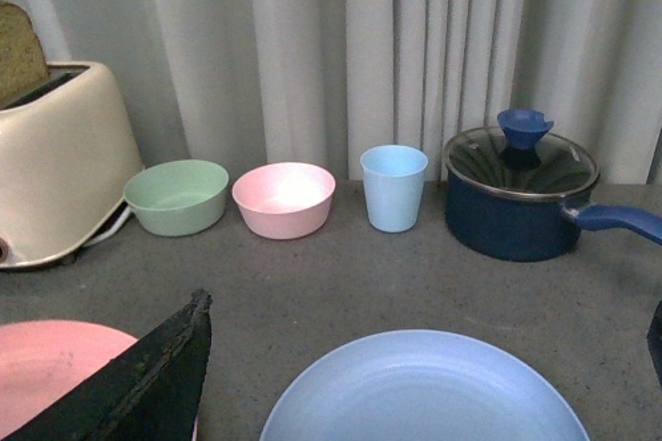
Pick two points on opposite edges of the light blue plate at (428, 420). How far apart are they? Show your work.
Actual size ~ 21.4 cm
Opposite edges: (267, 420), (577, 420)
Size in the image = 577 - 267 = 310 px
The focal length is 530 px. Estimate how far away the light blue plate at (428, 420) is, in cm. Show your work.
Distance from the camera = focal length * actual size / size in the image = 530 * 21.4 / 310 = 36.6 cm
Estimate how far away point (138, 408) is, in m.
0.074
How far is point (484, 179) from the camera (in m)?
0.540
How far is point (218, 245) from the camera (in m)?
0.582
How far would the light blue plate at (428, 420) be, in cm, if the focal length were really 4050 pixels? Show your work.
Distance from the camera = focal length * actual size / size in the image = 4050 * 21.4 / 310 = 279.6 cm
